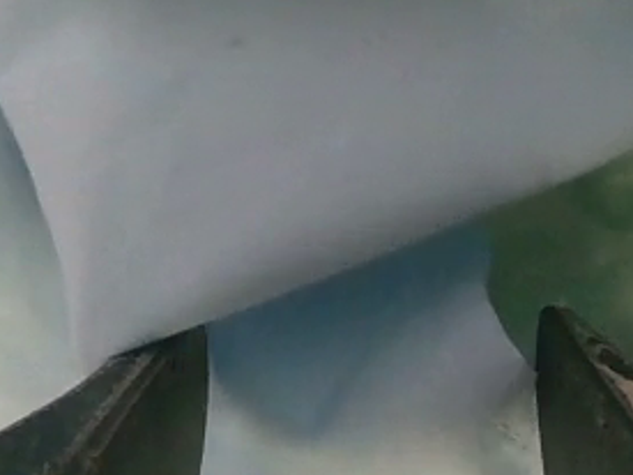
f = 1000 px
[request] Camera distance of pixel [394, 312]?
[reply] About 14.2 centimeters.
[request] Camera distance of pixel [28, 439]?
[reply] About 10.1 centimeters.
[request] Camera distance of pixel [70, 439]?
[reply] About 9.9 centimeters.
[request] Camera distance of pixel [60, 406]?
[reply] About 11.0 centimeters.
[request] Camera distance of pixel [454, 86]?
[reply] About 12.8 centimeters.
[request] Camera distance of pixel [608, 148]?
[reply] About 13.2 centimeters.
